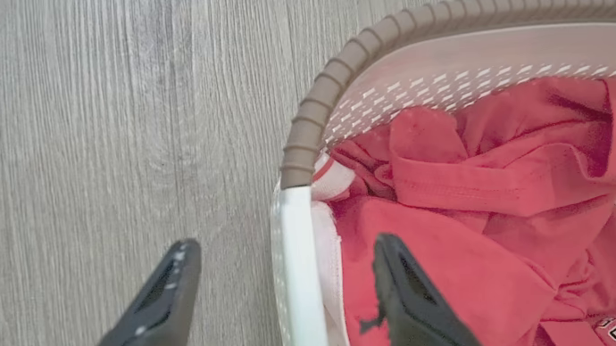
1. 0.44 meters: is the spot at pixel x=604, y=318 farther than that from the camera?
No
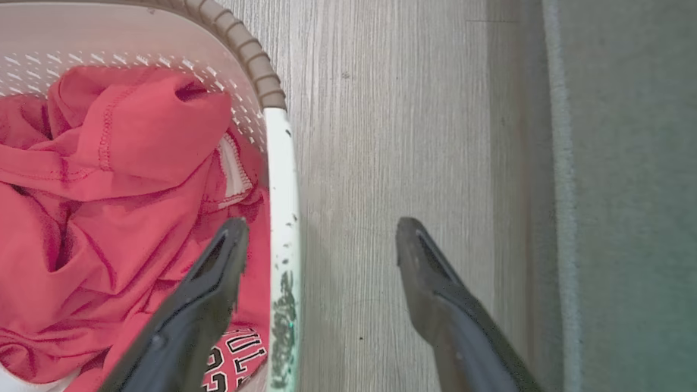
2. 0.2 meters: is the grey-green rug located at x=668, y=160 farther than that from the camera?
No
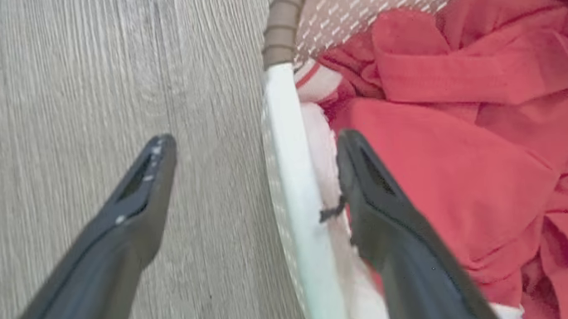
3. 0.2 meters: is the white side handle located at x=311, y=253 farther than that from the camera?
No
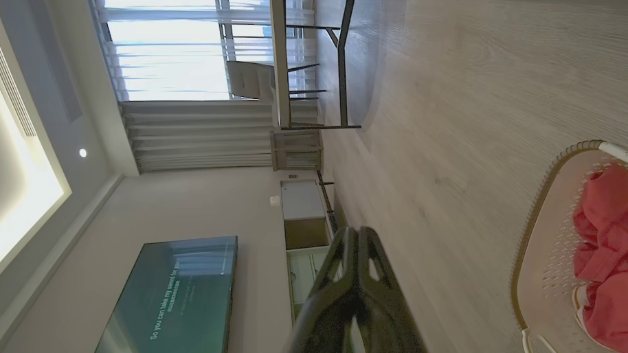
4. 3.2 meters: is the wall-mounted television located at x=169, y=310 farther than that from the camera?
No
